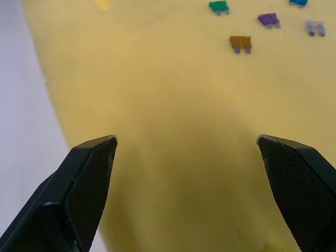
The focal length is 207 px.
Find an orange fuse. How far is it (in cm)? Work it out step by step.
Position in the image: (241, 42)
Edge pixels: (231, 45), (251, 45)
Apparent size = 251 − 231 = 20 px
Physical size ≈ 1.9 cm
Depth = focal length × physical size / apparent size = 207 × 1.9 / 20 = 19.7 cm
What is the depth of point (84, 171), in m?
0.07
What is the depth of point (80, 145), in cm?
7.9
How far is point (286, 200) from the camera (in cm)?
7.7
